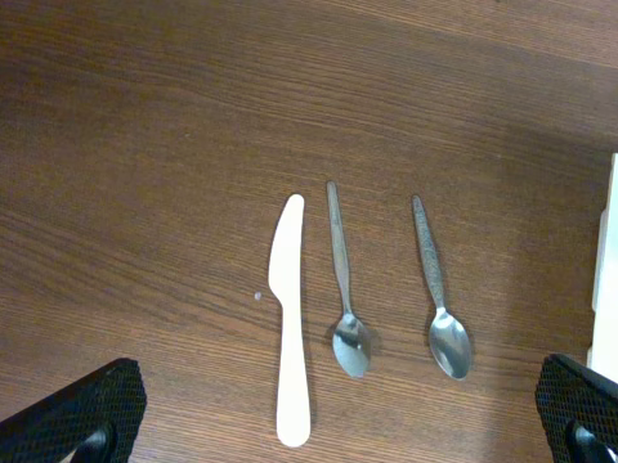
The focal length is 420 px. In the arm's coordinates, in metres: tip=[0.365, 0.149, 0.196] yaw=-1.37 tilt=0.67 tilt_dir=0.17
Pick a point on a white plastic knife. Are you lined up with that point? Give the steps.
White plastic knife: at (294, 320)
Going straight down, the gripper lands at: (335, 341)
Gap right in the image ≈ -0.029 m
Gap up in the image ≈ 0.014 m
Image right, in the arm's axes = (cos(yaw), sin(yaw)) = (cos(-1.37), sin(-1.37)) = (0.199, -0.980)
Image up, in the arm's axes = (-sin(yaw), cos(yaw)) = (0.980, 0.199)
Move = gap right × image right + gap up × image up = -0.029 × (0.199, -0.980) + 0.014 × (0.980, 0.199) = (0.008, 0.031) m
Target = tip + move = (0.365, 0.149) + (0.008, 0.031) = (0.373, 0.180) m
Length of the move = √(0.008² + 0.031²) = 0.032 m
Lined up (within 0.02 m)? 0.032 ≥ 0.02, so no
